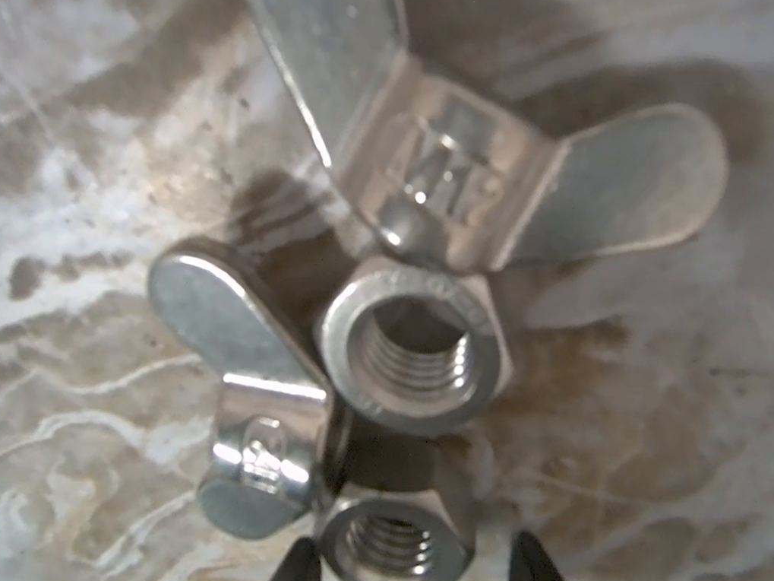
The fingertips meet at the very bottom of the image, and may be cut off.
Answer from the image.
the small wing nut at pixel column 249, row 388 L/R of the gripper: left
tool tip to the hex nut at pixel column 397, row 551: 9 millimeters
